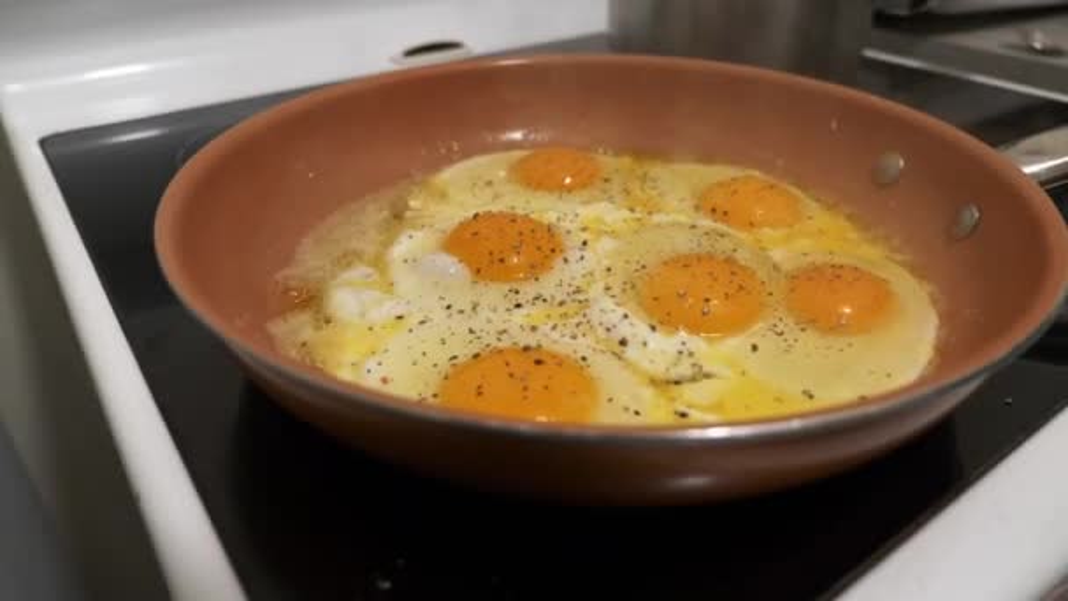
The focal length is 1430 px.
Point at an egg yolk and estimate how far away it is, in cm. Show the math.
Pixel: (522, 385)
Opposite edges: (443, 382), (596, 391)
Span in pixels = √((596 - 443)² + (391 - 382)²) = 153 px
True span ≈ 4.0 cm
Depth = focal length × true span / span in pixels = 1430 × 4.0 / 153 = 37.4 cm
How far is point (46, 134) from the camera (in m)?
0.486
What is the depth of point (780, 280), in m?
0.439
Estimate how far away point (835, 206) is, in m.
0.467
